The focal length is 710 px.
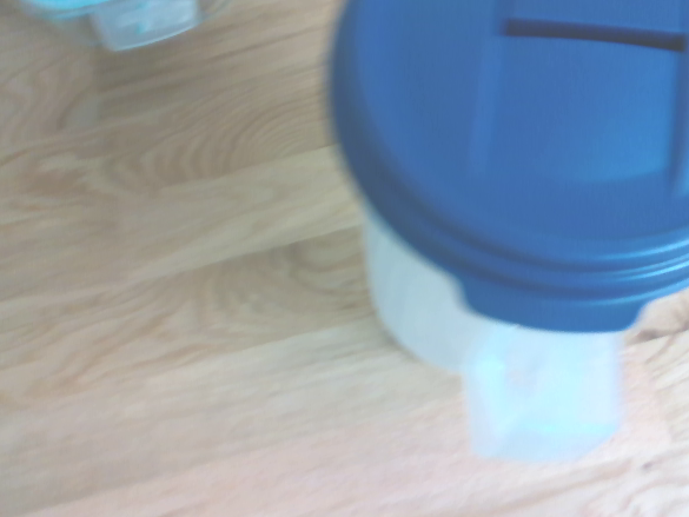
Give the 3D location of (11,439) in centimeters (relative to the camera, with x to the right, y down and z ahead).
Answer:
(-16.4, 9.0, 35.9)

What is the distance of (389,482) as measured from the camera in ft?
1.140

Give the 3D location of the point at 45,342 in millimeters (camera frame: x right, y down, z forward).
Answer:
(-153, 43, 372)

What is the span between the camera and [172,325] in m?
0.372

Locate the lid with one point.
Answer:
[534,131]

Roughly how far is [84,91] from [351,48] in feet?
0.917

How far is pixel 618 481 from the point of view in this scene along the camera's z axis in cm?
34.4

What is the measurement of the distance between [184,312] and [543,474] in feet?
0.644

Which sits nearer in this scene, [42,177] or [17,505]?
[17,505]

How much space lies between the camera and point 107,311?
37.5cm

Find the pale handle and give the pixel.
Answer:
(544, 391)

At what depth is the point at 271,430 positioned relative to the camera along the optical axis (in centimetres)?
35.6

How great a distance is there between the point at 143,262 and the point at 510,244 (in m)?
0.261

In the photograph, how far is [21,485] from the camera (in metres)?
0.353

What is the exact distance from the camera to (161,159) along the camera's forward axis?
1.308 feet

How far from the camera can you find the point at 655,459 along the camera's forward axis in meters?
0.346

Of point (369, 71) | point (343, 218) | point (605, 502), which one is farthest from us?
point (343, 218)

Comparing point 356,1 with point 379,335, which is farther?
point 379,335

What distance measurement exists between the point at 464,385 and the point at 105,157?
0.231 metres
